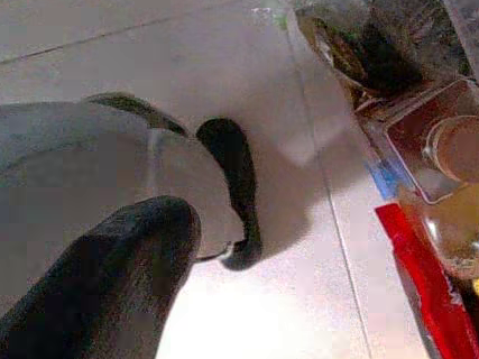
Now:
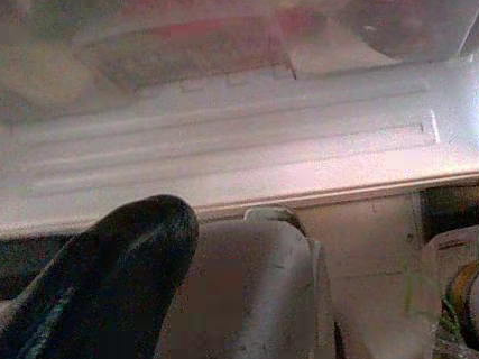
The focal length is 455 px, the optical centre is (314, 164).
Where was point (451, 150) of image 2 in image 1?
out of view
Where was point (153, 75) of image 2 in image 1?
out of view
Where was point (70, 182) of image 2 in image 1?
out of view
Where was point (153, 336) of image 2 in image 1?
on the gripper
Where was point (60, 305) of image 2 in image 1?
on the gripper
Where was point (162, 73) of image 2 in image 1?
out of view
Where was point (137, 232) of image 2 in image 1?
on the gripper
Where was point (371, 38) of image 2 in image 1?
out of view
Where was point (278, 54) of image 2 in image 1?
out of view
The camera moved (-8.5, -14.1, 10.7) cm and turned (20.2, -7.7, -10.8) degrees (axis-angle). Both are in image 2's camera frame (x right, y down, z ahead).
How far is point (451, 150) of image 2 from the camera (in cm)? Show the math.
Same point in image 1: out of view, so can't triangulate
Estimated depth ~ 43.1 cm
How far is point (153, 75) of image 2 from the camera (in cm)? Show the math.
Same point in image 1: out of view, so can't triangulate
Estimated depth ~ 45.2 cm
